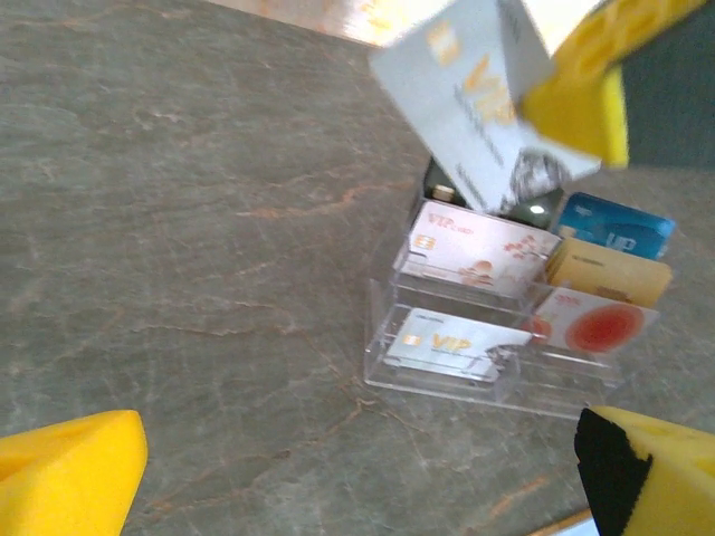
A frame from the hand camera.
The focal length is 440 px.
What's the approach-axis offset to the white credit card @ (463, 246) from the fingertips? To be level with the white credit card @ (463, 246), the gripper must still advance 19.6 centimeters.
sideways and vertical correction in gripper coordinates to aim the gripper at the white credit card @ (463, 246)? To center the white credit card @ (463, 246) on the tool axis, the gripper moves 6.8 centimeters to the right and 3.9 centimeters down.
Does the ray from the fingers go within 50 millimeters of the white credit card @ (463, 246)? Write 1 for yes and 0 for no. 0
